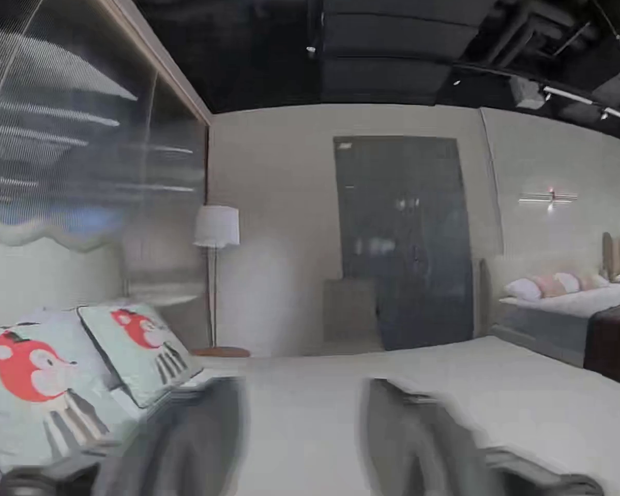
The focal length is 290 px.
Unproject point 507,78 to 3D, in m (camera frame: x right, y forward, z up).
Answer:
(2.805, 3.121, 2.430)

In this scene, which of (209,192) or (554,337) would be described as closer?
(554,337)

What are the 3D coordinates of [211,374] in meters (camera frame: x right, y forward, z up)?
(-0.408, 1.098, -0.522)

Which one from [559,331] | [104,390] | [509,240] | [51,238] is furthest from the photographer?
[509,240]

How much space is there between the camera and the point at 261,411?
30.21 inches

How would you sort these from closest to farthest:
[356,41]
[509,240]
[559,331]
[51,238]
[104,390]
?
[104,390] → [51,238] → [559,331] → [356,41] → [509,240]

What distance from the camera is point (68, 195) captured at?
1.049 meters

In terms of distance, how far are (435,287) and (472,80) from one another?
2.776m

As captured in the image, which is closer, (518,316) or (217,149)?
(518,316)

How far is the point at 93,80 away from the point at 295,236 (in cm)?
222.8

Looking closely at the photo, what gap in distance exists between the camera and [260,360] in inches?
51.45

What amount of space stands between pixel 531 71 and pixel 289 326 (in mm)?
4777

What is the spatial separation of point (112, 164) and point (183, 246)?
109.6 centimetres

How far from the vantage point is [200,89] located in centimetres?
316.4

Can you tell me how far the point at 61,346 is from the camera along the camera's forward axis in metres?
0.549

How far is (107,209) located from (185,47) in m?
2.820

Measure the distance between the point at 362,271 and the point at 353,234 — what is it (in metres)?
0.387

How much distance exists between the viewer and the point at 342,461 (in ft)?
1.683

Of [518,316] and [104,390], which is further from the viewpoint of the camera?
[518,316]

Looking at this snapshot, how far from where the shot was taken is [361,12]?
68.76 inches

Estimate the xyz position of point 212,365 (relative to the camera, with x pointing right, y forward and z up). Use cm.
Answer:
(-43.6, 120.6, -52.9)

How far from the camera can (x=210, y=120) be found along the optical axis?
119.66 inches

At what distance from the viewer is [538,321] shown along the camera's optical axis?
1925mm
